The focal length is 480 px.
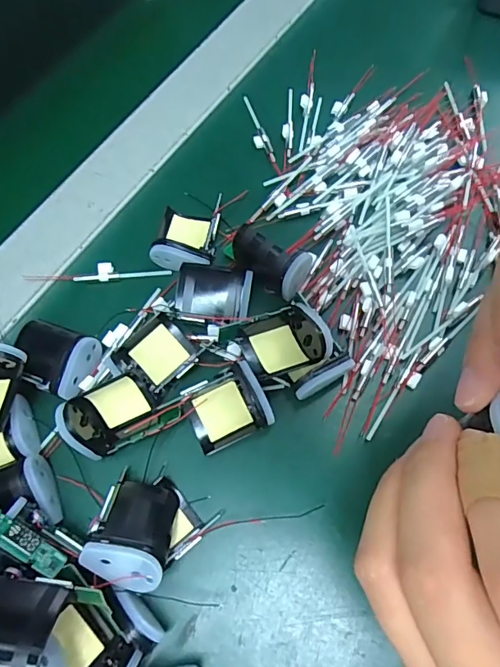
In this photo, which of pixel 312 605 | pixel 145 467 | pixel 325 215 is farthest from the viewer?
pixel 325 215

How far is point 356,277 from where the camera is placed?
281 mm

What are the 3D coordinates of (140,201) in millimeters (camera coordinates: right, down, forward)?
(-72, -87, 315)

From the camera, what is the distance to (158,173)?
32.3cm

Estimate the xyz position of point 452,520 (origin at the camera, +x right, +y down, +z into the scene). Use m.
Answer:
(0.052, 0.048, 0.123)

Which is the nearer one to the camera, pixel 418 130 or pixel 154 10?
pixel 418 130

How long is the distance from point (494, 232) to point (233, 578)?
245 millimetres

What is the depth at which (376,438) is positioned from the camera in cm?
25.4

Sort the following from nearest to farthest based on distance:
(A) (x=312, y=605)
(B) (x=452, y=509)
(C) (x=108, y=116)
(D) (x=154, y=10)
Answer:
(B) (x=452, y=509)
(A) (x=312, y=605)
(D) (x=154, y=10)
(C) (x=108, y=116)

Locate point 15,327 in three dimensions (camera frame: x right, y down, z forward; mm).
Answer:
(-142, -4, 288)

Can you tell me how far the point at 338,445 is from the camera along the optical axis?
10.05 inches

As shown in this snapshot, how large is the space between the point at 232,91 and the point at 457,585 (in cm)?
33.9

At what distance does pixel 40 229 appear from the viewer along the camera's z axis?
314mm

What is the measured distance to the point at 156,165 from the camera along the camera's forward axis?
1.072ft

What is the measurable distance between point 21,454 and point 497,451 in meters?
0.22

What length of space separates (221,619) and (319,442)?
0.317 ft

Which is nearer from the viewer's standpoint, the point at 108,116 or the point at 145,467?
the point at 145,467

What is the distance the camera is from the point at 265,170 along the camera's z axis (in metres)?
0.32

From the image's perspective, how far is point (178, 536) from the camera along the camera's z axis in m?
0.24

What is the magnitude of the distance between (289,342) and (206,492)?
0.300 ft

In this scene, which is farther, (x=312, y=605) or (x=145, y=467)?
(x=145, y=467)

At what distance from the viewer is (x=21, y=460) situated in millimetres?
241

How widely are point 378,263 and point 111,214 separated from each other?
0.17 m
